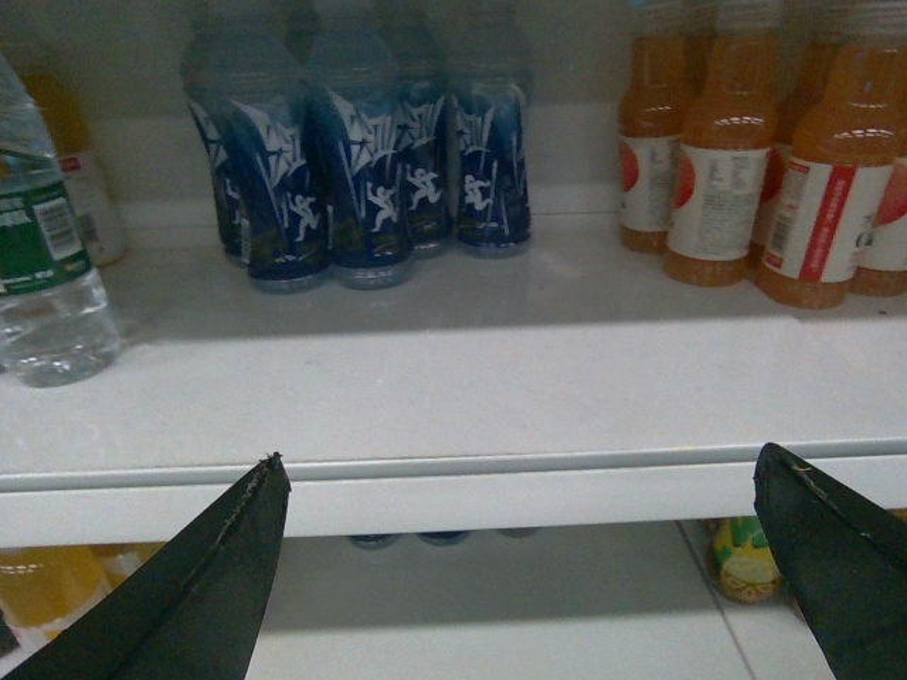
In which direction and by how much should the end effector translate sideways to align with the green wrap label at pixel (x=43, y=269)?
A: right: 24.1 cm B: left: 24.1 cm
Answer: B: left: 24.1 cm
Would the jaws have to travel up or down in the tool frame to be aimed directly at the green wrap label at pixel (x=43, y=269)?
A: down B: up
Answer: A: down
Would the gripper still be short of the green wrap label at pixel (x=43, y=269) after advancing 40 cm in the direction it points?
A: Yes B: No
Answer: B: No
